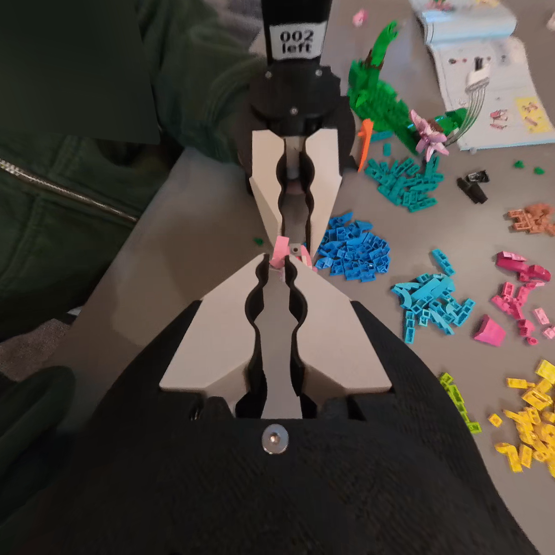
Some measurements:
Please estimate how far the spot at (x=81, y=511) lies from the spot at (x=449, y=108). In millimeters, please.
468
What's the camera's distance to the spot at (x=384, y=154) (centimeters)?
29.9
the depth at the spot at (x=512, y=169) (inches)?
11.4
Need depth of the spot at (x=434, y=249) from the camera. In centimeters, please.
26.0
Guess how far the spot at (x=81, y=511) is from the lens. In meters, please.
0.041
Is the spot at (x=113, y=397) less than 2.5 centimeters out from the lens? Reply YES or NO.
NO
